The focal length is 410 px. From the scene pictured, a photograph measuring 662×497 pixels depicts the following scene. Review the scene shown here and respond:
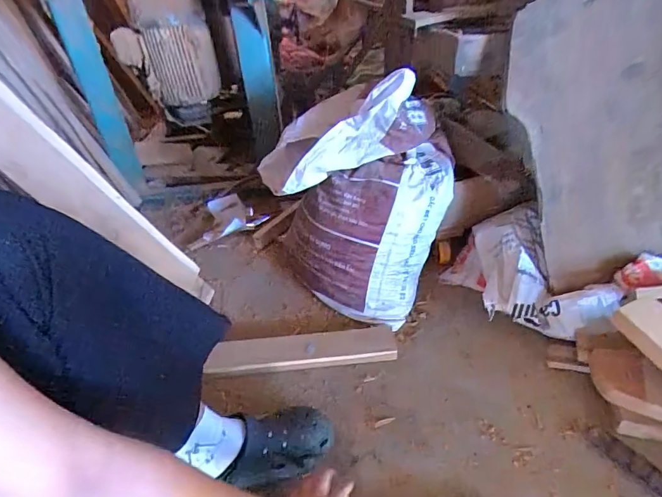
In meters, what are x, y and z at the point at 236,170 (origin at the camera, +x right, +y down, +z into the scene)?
(-0.314, -0.260, 1.402)

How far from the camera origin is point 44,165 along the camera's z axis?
0.742 metres

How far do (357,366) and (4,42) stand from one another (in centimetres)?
128.6

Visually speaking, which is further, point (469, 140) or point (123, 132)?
point (123, 132)

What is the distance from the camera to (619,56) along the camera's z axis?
0.632 meters

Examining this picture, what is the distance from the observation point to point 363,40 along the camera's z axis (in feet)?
4.731

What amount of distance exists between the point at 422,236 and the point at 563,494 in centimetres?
49.2

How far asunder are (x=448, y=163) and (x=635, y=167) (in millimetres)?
334

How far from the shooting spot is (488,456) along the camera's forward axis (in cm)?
63.0

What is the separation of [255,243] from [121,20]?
742 millimetres

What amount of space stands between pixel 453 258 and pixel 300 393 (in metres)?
0.467

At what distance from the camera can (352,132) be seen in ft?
2.708

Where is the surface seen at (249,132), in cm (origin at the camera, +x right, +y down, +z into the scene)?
(-30.7, -44.4, 159.5)

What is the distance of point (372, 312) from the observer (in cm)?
87.3

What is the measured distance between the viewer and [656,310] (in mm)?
588

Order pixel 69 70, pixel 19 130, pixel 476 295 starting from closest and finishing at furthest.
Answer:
pixel 19 130 → pixel 476 295 → pixel 69 70

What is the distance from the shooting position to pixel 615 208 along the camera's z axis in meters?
0.740

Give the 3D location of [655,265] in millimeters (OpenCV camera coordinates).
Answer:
(587, 30, 714)

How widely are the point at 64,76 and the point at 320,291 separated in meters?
1.424

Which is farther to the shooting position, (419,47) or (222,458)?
(419,47)

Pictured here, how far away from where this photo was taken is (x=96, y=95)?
4.155 ft

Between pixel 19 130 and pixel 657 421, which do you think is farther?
pixel 19 130

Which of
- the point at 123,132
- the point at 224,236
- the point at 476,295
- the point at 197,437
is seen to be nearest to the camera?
the point at 197,437
